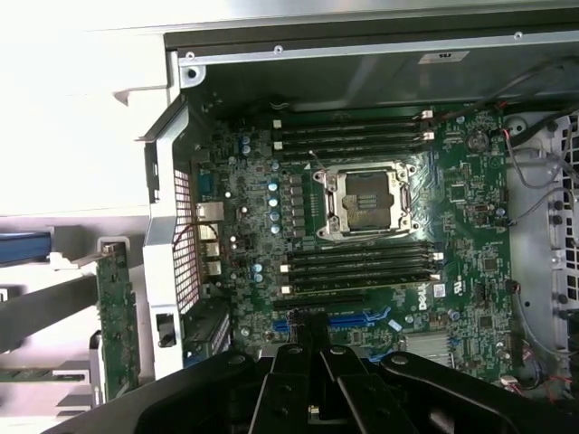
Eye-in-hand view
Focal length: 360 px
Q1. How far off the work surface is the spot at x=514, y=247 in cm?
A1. 0.0 centimetres

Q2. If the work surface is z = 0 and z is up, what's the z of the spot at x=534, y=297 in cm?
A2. 0.0 centimetres

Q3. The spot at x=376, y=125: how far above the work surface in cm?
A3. 2.1 centimetres

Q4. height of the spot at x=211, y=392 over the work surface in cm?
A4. 27.8 centimetres

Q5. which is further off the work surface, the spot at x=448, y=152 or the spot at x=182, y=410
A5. The spot at x=182, y=410

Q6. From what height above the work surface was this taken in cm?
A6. 36.8 centimetres

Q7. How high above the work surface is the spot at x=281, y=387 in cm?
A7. 28.3 centimetres

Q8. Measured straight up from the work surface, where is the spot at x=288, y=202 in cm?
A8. 1.9 centimetres

